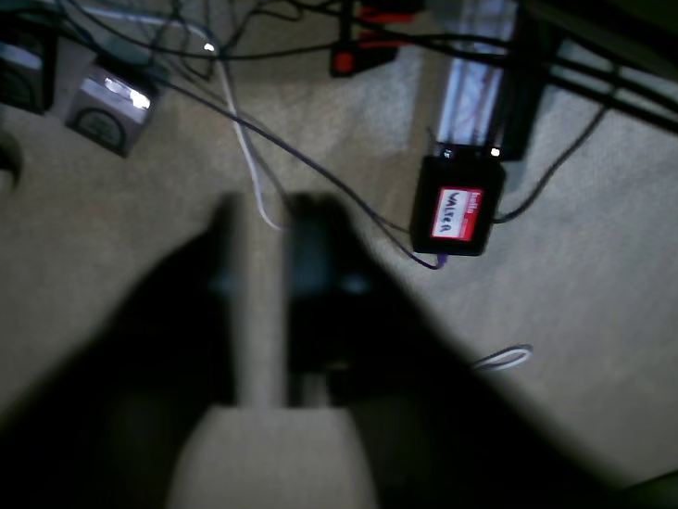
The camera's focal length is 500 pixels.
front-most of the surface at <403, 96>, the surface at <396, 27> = the surface at <396, 27>
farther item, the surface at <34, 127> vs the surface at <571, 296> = the surface at <571, 296>
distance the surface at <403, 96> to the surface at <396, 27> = 109 millimeters
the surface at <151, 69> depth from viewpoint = 639 millimeters
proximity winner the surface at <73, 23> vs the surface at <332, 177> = the surface at <73, 23>
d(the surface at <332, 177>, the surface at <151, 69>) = 289 millimeters
